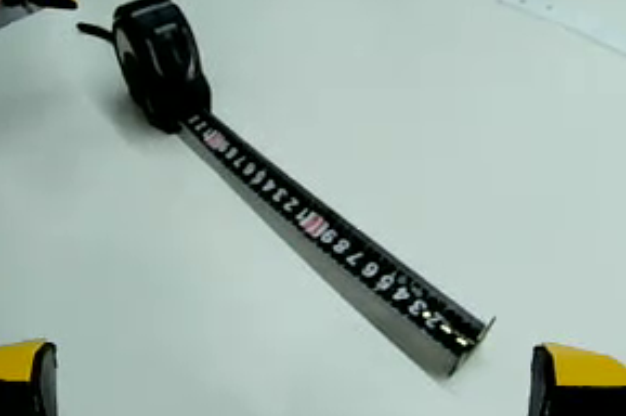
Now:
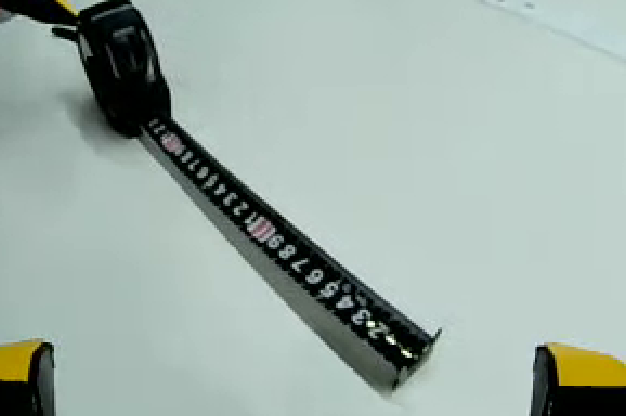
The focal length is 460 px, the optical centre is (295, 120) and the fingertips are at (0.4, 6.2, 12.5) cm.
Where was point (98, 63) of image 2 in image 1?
[138, 60]
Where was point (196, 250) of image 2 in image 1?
[238, 245]
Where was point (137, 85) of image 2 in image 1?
[178, 82]
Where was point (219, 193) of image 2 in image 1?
[268, 189]
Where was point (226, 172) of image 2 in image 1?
[274, 168]
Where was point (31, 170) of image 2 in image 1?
[63, 165]
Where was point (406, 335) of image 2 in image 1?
[460, 323]
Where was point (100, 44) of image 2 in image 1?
[141, 40]
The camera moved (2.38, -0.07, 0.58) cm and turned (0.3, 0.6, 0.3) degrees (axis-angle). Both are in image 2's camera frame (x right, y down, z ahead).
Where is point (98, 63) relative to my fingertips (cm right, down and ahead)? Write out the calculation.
In image 1: (138, 60)
Lens distortion: too large to triangulate
Estimated depth ≈ 30.0 cm
Right of the camera ≈ -13.8 cm
Down from the camera ≈ -4.0 cm
From the fingertips = (right, down, depth) - fingertips = (-13.8, -4.0, 30.0) - (0.4, 6.2, 12.5) = (-14.2, -10.2, 17.5) cm
Would closing now pinch that exact spot? no
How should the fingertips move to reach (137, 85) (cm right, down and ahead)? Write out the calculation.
In image 1: (178, 82)
Lens distortion: too large to triangulate
Estimated depth ≈ 29.6 cm
Right of the camera ≈ -10.6 cm
Down from the camera ≈ -2.4 cm
From the fingertips = (right, down, depth) - fingertips = (-10.6, -2.4, 29.6) - (0.4, 6.2, 12.5) = (-11.0, -8.6, 17.1) cm
Would closing now pinch that exact spot? no
